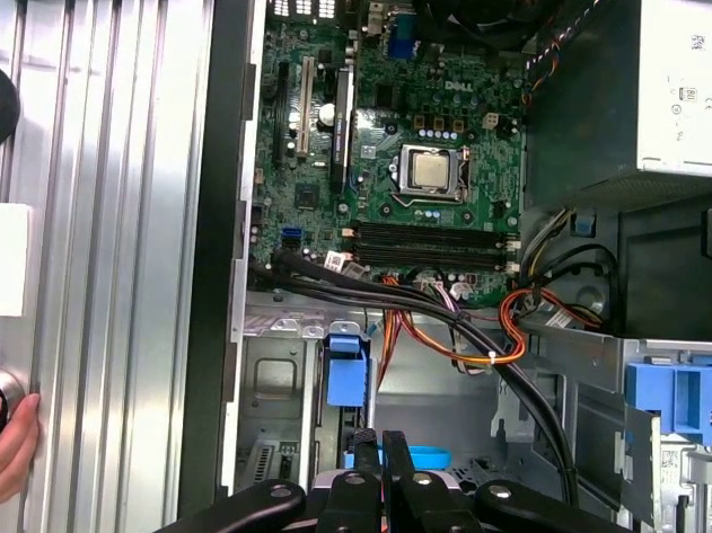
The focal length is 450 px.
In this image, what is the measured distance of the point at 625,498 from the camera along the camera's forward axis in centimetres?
25.4

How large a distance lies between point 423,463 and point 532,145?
30.7cm

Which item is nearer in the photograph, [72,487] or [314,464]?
[314,464]

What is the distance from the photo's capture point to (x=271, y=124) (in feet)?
1.29

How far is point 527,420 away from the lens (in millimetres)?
362

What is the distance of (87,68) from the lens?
398mm

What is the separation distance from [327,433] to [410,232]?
203 mm

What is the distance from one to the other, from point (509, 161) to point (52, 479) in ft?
1.63

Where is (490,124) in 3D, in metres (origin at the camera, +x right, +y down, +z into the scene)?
(0.122, -0.129, 0.406)

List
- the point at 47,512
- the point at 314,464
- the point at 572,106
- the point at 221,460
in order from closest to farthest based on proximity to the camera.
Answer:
the point at 221,460
the point at 314,464
the point at 572,106
the point at 47,512

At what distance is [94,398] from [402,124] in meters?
0.37

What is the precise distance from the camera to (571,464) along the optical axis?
0.28 metres

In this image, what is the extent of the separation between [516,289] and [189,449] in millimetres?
290

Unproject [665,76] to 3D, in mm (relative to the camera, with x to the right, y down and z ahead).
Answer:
(195, -120, 281)

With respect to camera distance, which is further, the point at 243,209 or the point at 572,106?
the point at 572,106

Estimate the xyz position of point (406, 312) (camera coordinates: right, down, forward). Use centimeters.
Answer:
(3.9, 3.5, 34.1)

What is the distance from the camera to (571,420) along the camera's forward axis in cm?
31.1

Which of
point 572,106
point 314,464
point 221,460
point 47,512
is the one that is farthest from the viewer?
point 47,512

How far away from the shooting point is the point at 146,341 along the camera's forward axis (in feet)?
1.29

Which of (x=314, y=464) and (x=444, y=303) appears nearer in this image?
(x=314, y=464)

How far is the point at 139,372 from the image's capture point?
392 millimetres

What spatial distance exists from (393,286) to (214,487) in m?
0.18

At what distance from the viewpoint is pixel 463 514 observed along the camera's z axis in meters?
0.09
